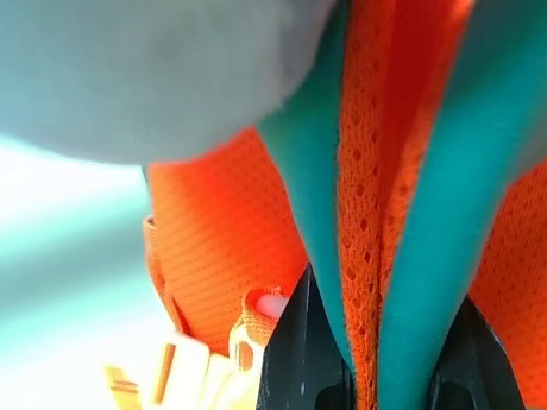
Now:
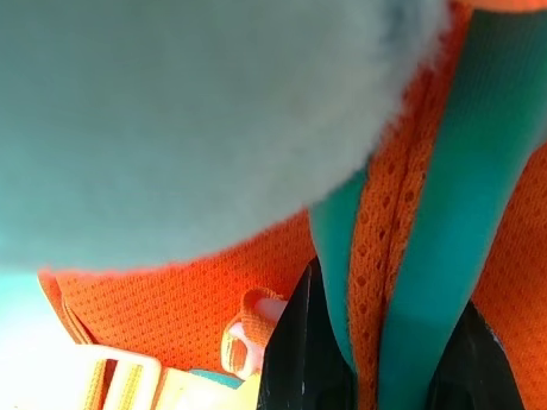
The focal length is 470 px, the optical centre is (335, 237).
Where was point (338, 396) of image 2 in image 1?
on the gripper
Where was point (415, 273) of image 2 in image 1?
moved
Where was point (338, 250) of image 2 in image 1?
moved
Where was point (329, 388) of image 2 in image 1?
on the gripper
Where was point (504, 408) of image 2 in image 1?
on the gripper
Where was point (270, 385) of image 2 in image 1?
on the gripper
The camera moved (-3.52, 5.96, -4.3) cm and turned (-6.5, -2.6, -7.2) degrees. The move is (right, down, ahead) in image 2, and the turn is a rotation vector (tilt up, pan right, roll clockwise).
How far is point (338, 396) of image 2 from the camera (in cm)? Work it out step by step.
Match in image 1: it moves with the camera, so can't triangulate
Depth by eye ≈ 7.9 cm
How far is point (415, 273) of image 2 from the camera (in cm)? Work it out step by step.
Match in image 1: it moved, so can't triangulate
Depth by eye ≈ 7.7 cm
